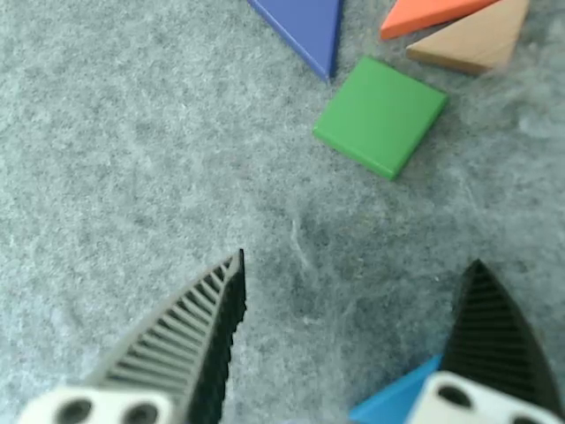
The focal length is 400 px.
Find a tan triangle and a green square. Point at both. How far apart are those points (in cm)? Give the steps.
Tan triangle: pixel (478, 44), depth ≈ 14.0 cm
Green square: pixel (377, 118), depth ≈ 14.3 cm
Difference in the image plane ≈ 4.3 cm
Depth difference = 14.3 − 14.0 = 0.3 cm
Distance = √(difference in the image plane² + depth difference²) = √(4.3² + 0.3²) = 4.3 cm
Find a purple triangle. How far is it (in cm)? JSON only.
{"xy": [306, 22], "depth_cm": 15.7}
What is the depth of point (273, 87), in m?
0.167
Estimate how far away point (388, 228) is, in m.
0.145
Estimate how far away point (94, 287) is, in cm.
17.0
